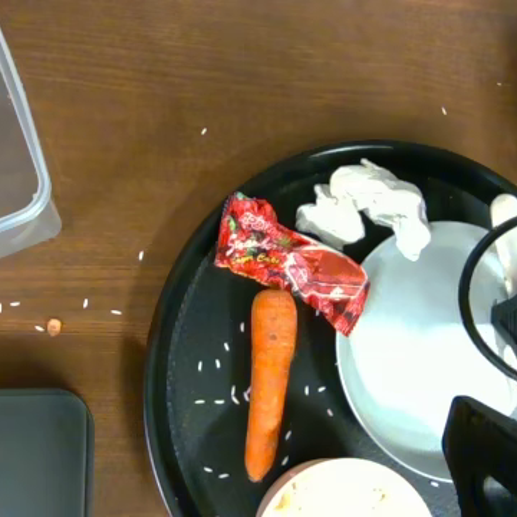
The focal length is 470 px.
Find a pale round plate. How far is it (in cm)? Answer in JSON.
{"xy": [346, 486], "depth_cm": 30.2}
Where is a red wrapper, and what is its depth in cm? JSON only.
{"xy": [267, 252], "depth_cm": 33.0}
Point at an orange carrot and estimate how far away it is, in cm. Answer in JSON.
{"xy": [273, 320], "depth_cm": 31.5}
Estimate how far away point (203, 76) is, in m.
0.373
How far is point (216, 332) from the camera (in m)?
0.336
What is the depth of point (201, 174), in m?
0.359
